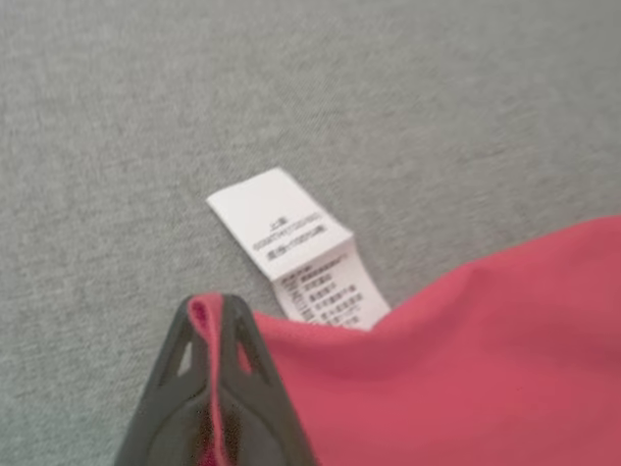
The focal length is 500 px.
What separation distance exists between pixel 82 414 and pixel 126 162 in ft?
0.235

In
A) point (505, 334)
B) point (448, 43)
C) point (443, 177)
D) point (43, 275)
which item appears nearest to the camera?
point (43, 275)

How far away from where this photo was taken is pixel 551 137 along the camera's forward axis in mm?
182

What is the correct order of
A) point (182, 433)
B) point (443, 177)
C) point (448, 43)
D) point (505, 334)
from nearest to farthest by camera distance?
point (182, 433), point (505, 334), point (443, 177), point (448, 43)

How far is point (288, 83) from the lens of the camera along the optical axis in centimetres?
17.0

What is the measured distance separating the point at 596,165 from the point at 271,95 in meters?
0.107

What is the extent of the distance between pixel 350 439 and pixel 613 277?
92 millimetres

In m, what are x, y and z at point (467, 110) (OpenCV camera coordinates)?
(0.051, -0.040, 0.180)

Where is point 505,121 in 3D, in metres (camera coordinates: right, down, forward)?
(0.063, -0.036, 0.181)

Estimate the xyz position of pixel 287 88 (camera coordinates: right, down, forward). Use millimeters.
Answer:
(-8, -47, 168)

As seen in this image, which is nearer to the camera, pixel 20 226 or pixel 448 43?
pixel 20 226

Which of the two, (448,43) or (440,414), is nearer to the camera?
(440,414)

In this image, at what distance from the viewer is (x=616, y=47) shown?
218 mm

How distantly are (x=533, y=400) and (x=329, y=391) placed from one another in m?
0.052

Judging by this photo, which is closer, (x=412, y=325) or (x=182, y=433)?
(x=182, y=433)

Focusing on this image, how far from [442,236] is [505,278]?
0.065 feet

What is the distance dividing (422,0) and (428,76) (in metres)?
0.046

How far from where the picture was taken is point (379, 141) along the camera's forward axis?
16.5cm

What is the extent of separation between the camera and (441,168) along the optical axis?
6.46 inches

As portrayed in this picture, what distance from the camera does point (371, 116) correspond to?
0.555 ft

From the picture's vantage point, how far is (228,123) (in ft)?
0.509

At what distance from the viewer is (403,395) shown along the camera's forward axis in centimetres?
12.5

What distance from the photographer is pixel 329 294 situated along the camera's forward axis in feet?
0.439
